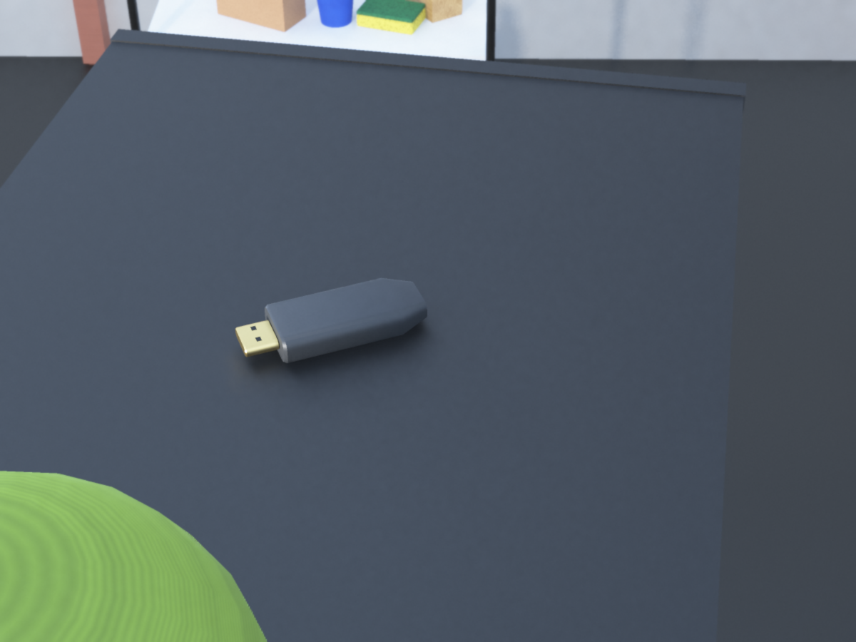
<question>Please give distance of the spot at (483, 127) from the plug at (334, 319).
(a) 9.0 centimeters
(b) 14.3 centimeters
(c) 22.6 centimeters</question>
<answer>a</answer>
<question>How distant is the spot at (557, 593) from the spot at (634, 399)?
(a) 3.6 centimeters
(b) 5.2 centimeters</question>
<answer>b</answer>
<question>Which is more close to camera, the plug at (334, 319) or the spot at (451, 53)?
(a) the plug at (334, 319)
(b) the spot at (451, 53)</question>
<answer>a</answer>
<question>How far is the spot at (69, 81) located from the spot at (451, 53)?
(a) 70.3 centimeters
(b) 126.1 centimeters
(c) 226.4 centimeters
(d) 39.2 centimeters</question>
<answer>b</answer>
